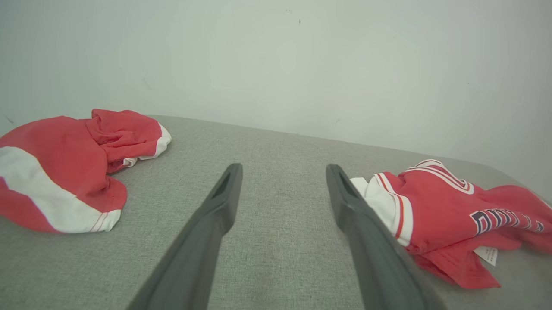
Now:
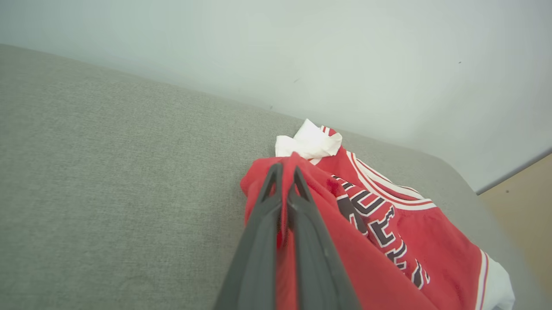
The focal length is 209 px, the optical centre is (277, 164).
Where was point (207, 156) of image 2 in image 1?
[296, 153]
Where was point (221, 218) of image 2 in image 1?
[314, 177]
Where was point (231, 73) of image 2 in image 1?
[290, 121]
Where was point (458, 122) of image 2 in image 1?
[493, 129]
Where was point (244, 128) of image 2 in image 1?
[312, 142]
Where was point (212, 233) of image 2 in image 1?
[312, 182]
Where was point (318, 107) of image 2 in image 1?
[358, 136]
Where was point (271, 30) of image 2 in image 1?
[316, 88]
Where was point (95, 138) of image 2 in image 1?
[238, 146]
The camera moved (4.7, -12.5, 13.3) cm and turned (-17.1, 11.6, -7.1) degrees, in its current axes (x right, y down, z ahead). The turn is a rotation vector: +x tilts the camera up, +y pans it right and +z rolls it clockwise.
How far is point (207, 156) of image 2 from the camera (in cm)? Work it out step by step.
In image 1: (296, 153)
Lens distortion: small
Corrected for the turn = (296, 153) rotated by (17.1, -11.6, 7.1) degrees = (259, 87)
Parallax in y = 87 - 156 = -69 px
Pixels from centre = 87 - 164 = -77 px
Depth = (focal length · move down - pixels from centre · move ahead) / parallax = (209 · (-12.5) - (-77) · 13.3) / (-69) = (-2612.5 - (-1024.1)) / (-69) = -1588.4 / (-69) = 23.0 cm
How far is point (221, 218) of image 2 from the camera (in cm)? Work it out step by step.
In image 1: (314, 177)
Lens distortion: small
Corrected for the turn = (314, 177) rotated by (17.1, -11.6, 7.1) degrees = (274, 116)
Parallax in y = 116 - 218 = -102 px
Pixels from centre = 116 - 164 = -48 px
Depth = (focal length · move down - pixels from centre · move ahead) / parallax = (209 · (-12.5) - (-48) · 13.3) / (-102) = (-2612.5 - (-638.4)) / (-102) = -1974.1 / (-102) = 19.4 cm
